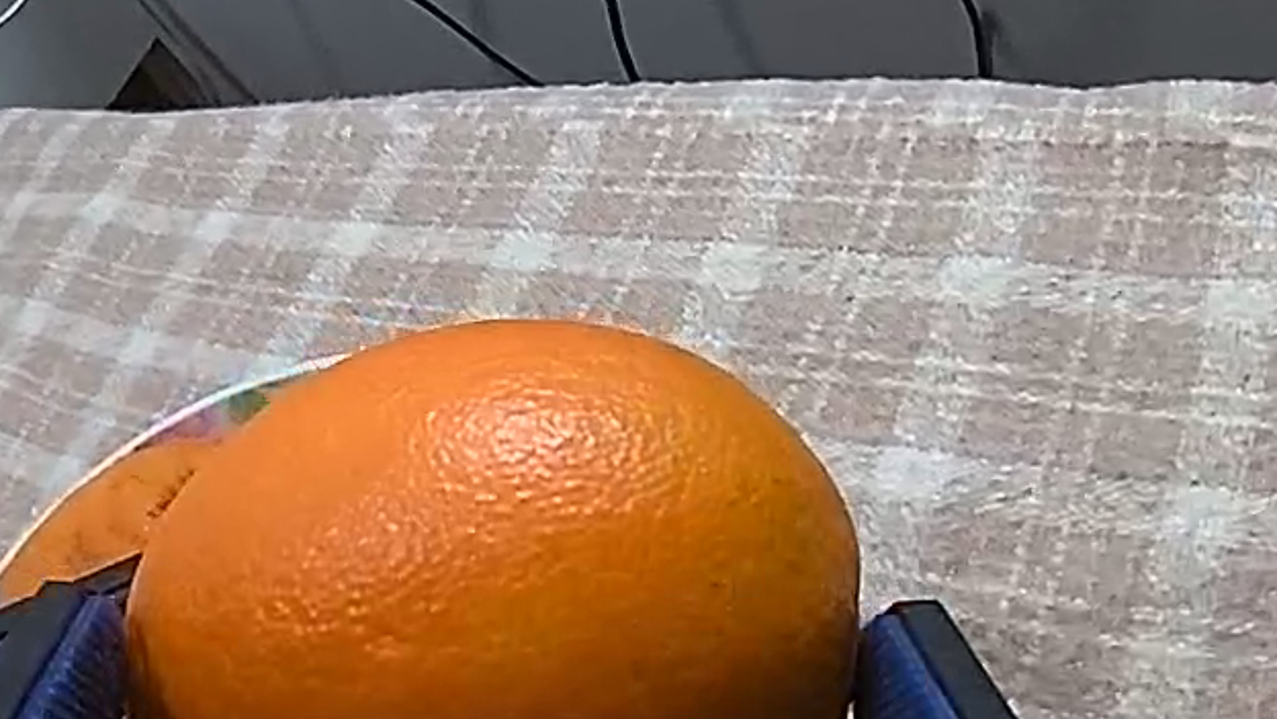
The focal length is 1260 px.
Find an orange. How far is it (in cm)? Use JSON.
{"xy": [494, 615], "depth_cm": 9.5}
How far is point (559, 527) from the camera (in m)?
0.098
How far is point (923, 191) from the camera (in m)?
0.223
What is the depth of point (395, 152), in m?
0.305
